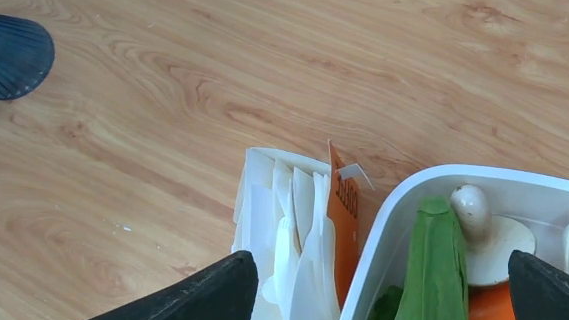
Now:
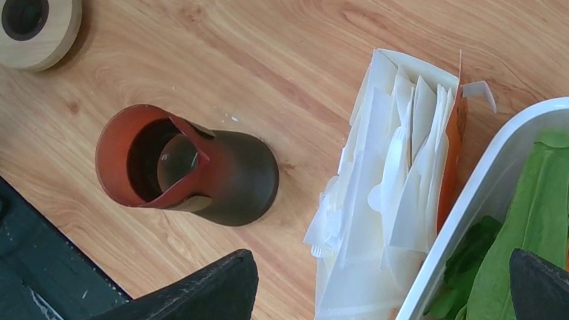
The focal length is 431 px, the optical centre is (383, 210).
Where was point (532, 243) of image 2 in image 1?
[430, 308]
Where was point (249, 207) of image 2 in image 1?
hidden
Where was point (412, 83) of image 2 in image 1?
[290, 174]
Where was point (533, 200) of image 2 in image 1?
[423, 266]
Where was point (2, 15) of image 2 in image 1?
out of view
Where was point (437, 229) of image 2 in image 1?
[339, 309]
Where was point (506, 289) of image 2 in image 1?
out of view
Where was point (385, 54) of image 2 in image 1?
[260, 151]
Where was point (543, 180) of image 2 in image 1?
[428, 245]
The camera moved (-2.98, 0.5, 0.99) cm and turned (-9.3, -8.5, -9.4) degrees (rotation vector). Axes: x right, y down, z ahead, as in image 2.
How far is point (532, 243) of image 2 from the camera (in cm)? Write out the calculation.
In image 1: (430, 308)
Lens distortion: small
Without the rotation = (430, 308) rotated by (9.3, 8.5, 9.4) degrees = (483, 250)
Parallax in x = 483 − 532 = -49 px
Pixels from centre = 483 − 383 = 100 px
Depth = (focal length × move right − pixels from centre × move ahead) / parallax = (431 × (-2.98) − 100 × 0.99) / (-49) = (-1284.38 − 99) / (-49) = -1383.38 / (-49) = 28.2 cm
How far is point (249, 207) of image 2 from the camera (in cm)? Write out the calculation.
In image 1: hidden, so can't triangulate
Estimated depth ≈ 38.7 cm
